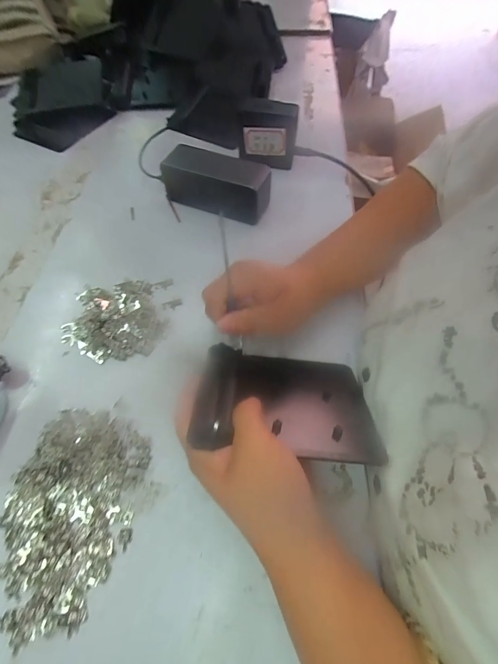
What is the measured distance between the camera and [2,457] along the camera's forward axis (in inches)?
10.45

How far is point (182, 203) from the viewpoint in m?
0.420

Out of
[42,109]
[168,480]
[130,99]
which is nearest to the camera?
[168,480]

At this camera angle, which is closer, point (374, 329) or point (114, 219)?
point (374, 329)

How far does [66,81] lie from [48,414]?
0.545 meters

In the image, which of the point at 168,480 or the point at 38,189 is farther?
the point at 38,189

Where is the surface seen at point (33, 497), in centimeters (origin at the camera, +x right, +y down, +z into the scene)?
(-16.8, 12.9, 24.6)

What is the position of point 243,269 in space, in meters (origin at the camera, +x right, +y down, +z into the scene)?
(-0.005, -0.049, 0.250)

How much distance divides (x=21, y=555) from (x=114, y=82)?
2.201 feet

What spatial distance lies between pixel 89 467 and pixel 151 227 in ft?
0.939

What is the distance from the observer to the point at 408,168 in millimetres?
317

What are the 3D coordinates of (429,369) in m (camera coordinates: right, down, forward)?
(0.123, 0.026, 0.215)

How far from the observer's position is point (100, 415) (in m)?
0.280

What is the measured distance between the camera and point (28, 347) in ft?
1.037

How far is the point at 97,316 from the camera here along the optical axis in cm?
32.1

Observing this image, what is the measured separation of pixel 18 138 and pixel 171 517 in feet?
1.987

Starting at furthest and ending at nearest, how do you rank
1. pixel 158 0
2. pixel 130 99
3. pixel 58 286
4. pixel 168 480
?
pixel 158 0, pixel 130 99, pixel 58 286, pixel 168 480

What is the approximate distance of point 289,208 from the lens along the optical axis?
0.429 m

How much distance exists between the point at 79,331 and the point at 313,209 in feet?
1.075

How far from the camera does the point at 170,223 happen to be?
1.330 ft

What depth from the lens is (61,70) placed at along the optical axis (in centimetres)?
52.6

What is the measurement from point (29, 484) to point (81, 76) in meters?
0.627

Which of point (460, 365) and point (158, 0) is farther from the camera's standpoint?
point (158, 0)
